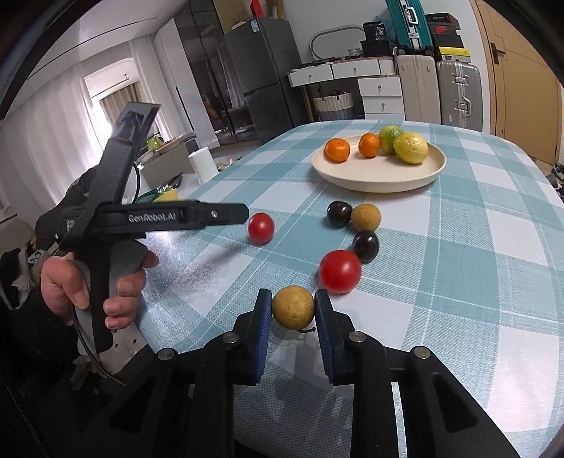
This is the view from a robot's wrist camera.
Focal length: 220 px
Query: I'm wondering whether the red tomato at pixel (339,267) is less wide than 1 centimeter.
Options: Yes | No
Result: No
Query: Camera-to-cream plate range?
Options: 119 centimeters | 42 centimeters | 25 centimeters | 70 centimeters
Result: 25 centimeters
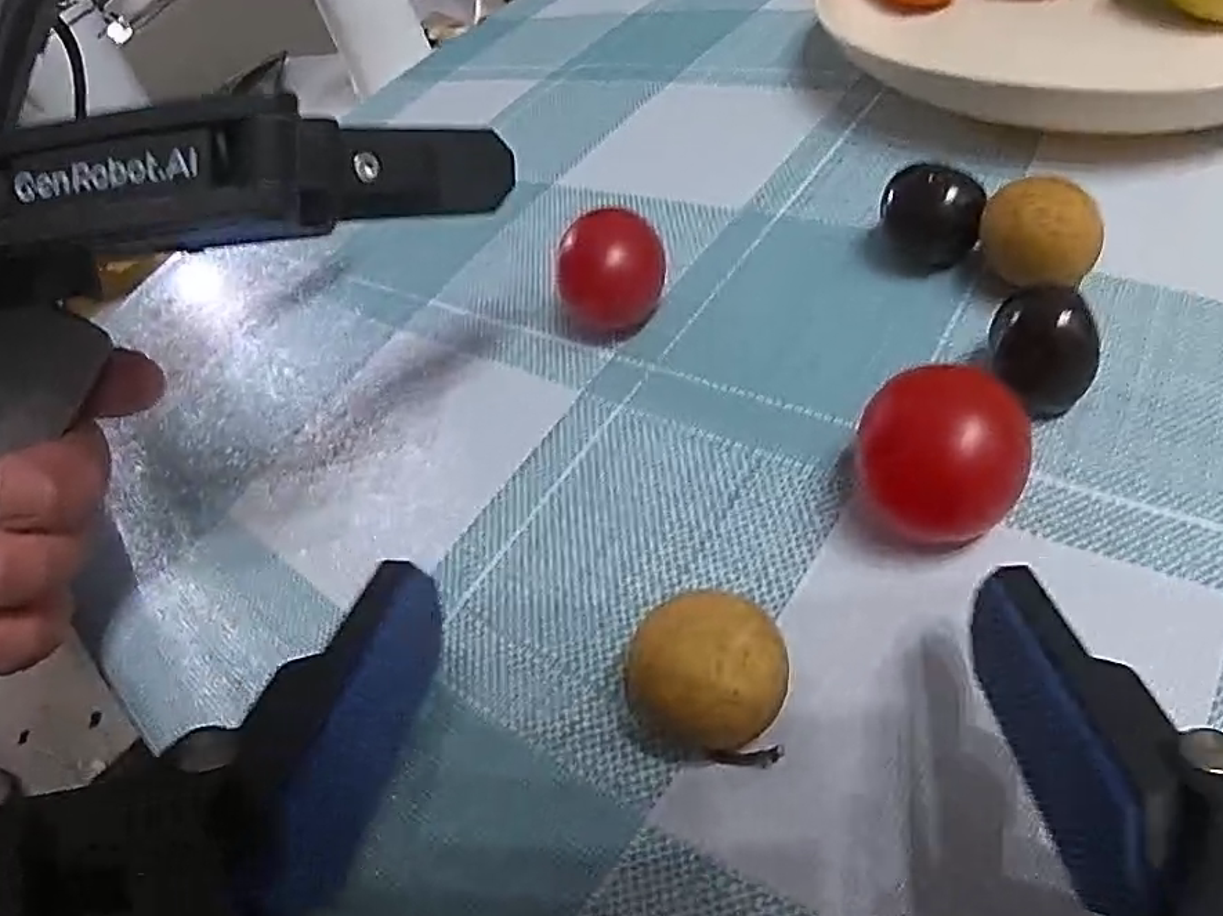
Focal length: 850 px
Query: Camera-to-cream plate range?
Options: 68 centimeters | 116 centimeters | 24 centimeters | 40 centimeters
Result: 24 centimeters
